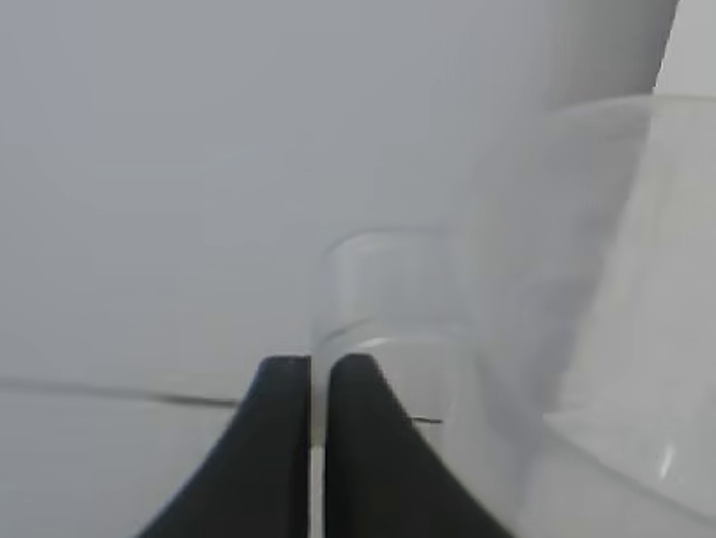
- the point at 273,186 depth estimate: 494 millimetres
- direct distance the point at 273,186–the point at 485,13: 149 millimetres
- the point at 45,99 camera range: 443 millimetres
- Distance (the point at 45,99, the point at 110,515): 225 millimetres
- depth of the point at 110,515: 502 millimetres
